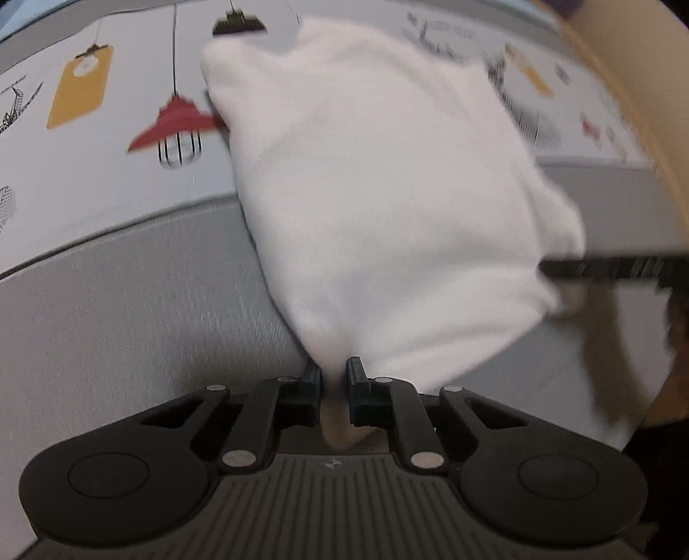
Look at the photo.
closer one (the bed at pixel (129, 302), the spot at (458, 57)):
the bed at pixel (129, 302)
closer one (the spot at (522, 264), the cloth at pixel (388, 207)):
the cloth at pixel (388, 207)
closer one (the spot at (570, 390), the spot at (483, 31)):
the spot at (570, 390)
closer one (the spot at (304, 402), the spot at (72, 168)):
the spot at (304, 402)
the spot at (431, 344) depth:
17.0 centimeters
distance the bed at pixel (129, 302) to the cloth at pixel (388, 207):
15.4 centimeters
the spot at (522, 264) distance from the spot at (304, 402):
17.9 centimeters
